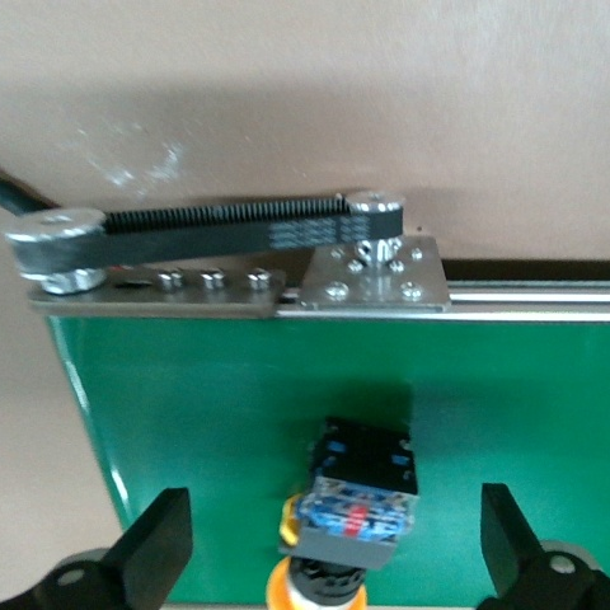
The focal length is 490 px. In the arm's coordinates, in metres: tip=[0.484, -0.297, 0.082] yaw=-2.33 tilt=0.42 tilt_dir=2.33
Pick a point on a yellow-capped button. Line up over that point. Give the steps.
Yellow-capped button: pixel (364, 491)
Where the gripper would land: (339, 496)
Gap right in the picture: about 0.009 m
Gap up in the picture: about 0.004 m
Picture right, in the arm's axes = (cos(yaw), sin(yaw)) = (cos(-2.33), sin(-2.33)) = (-0.688, -0.725)
Picture up, in the arm's axes = (-sin(yaw), cos(yaw)) = (0.725, -0.688)
Move = gap right * picture right + gap up * picture up = 0.009 * (-0.688, -0.725) + 0.004 * (0.725, -0.688) = (-0.003, -0.009) m
Goal = tip + move = (0.484, -0.297) + (-0.003, -0.009) = (0.481, -0.306) m
Distance to move = sqrt((-0.003)^2 + (-0.009)^2) = 0.009 m
Lined up to begin with (within 0.02 m)? 0.009 < 0.02, so yes
